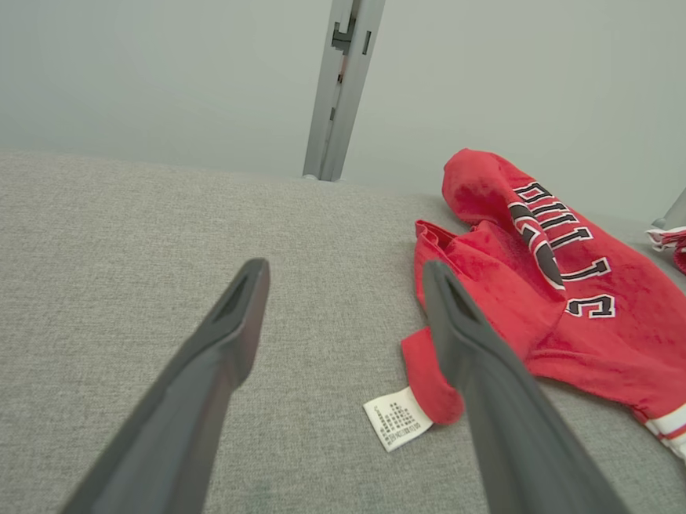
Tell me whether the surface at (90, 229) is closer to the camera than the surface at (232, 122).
yes

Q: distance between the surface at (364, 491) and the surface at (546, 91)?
approximately 81.6 centimetres

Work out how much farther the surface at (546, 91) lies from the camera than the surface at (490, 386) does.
approximately 67.1 centimetres

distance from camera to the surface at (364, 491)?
approximately 16.8 centimetres

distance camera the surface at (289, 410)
approximately 18.7 centimetres

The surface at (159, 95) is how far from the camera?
approximately 58.4 centimetres

